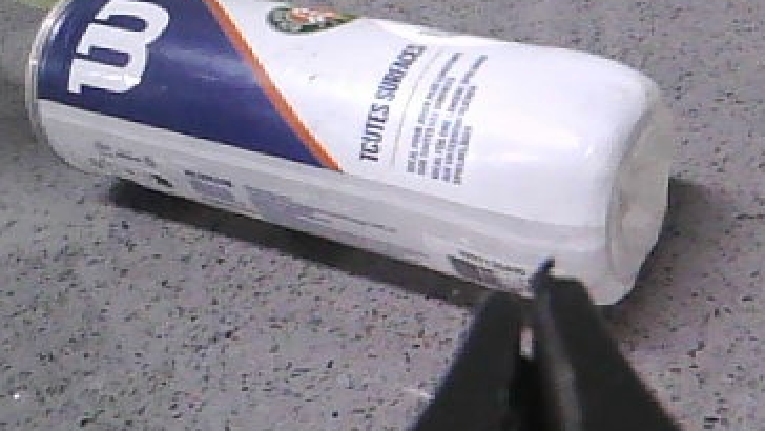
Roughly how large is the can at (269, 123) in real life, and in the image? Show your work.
Physical size: about 21.7 cm
Endpoints: (27, 82), (665, 191)
Size in pixels = sqrt((665 - 27)^2 + (191 - 82)^2) = 647 px
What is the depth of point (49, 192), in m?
0.39
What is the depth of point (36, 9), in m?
0.51
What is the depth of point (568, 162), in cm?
27.5
